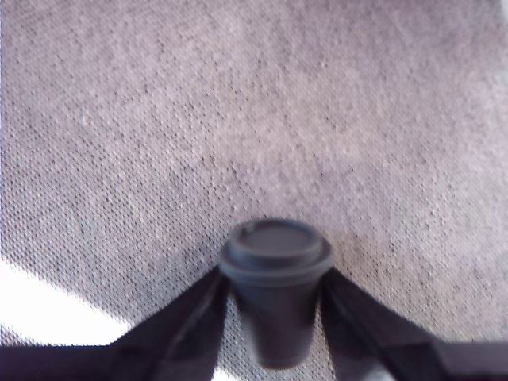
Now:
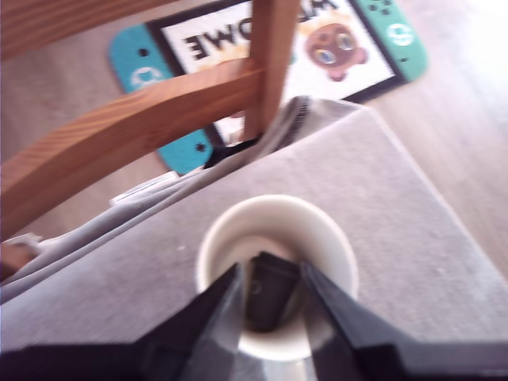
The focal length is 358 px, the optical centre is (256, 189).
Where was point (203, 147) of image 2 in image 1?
out of view
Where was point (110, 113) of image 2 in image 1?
out of view
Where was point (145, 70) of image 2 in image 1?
out of view
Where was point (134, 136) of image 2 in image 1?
out of view
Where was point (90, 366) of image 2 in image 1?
on the gripper
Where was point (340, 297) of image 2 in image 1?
on the gripper
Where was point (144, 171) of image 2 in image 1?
out of view
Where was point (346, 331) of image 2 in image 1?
on the gripper
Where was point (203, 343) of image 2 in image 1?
on the gripper
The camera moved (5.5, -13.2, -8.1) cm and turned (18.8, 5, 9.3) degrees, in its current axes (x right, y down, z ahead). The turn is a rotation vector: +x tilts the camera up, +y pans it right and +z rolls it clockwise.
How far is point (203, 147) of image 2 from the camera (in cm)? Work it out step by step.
In image 1: out of view, so can't triangulate
Estimated depth ≈ 86.5 cm
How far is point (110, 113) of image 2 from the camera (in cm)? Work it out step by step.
In image 1: out of view, so can't triangulate
Estimated depth ≈ 26.0 cm
